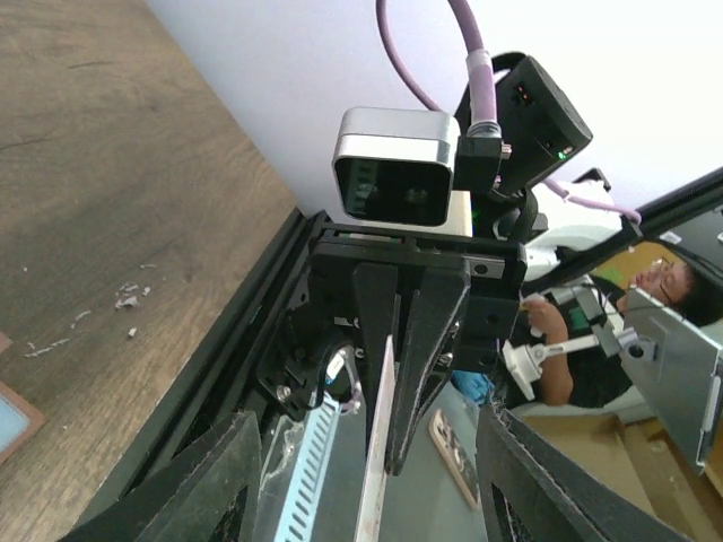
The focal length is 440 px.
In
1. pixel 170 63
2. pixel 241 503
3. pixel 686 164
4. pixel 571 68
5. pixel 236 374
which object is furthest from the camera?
pixel 686 164

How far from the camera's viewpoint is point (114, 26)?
48.9cm

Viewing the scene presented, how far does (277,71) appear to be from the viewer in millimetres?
649

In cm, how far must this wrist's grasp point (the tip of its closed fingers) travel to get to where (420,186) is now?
9.5

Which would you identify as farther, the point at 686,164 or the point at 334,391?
the point at 686,164

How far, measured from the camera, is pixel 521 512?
73 mm

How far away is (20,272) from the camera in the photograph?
27.3 centimetres

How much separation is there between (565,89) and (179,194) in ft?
1.740

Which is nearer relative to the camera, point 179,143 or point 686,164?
point 179,143

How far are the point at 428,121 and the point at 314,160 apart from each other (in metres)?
0.578

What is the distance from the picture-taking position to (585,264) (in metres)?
0.545

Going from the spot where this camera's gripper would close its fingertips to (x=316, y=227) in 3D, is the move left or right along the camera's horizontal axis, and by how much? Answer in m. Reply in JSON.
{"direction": "left", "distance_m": 0.025}

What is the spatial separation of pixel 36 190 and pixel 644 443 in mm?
3981

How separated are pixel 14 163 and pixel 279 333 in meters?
0.258

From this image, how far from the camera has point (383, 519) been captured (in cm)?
47.0

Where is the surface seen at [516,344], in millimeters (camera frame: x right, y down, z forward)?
(490, 228, 1435)

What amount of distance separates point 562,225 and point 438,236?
0.236 m

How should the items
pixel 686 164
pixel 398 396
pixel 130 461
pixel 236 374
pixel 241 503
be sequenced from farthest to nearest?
pixel 686 164
pixel 236 374
pixel 130 461
pixel 398 396
pixel 241 503

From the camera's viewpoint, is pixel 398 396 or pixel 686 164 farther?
pixel 686 164

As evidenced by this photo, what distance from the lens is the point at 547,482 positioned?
0.062 m

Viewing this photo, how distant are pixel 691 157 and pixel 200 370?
722 millimetres

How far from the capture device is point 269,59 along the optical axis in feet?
2.106

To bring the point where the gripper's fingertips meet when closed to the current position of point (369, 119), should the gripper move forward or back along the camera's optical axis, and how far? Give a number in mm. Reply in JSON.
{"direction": "forward", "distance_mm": 59}

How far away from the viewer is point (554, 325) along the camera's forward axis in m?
1.288

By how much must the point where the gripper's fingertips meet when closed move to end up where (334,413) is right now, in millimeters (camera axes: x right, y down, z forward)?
(-35, 117, 387)

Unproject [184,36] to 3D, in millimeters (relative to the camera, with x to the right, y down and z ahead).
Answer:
(-264, -346, 636)

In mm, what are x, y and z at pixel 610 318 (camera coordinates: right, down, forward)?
(449, 81, 806)
